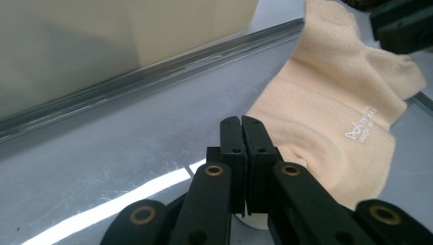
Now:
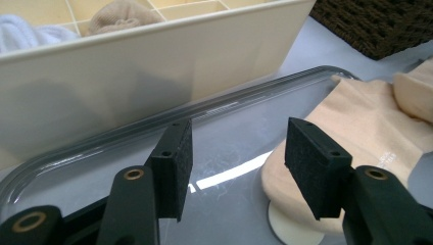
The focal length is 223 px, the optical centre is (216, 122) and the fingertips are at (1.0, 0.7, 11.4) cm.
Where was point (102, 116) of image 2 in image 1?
[17, 86]
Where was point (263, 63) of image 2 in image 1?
[226, 19]
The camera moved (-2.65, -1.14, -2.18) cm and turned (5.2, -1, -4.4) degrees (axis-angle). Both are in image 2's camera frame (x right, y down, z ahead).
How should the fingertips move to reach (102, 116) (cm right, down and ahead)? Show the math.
Same point in image 1: (17, 86)
Lens distortion: small
Without the rotation = (17, 86) rotated by (-5.2, 1, 4.4) degrees = (29, 92)
Disparity in x = 29 - 102 = -73 px
Pixels from centre = 29 - 216 = -187 px
Depth = (focal length · move right - pixels from centre · move ahead) / disparity = (223 · (-2.65) - (-187) · (-2.18)) / (-73) = (-590.95 - 407.66) / (-73) = -998.61 / (-73) = 13.7 cm
Right of the camera = (x - centre x) · depth / focal length = (102 - 216) · 13.7 / 223 = -7.0 cm
Down from the camera = (y - centre y) · depth / focal length = (116 - 122) · 13.7 / 223 = -0.4 cm
From the fingertips = (right, down, depth) - fingertips = (-7.0, -0.4, 13.7) - (1.0, 0.7, 11.4) = (-8.0, -1.1, 2.3) cm
Between the fingers? no
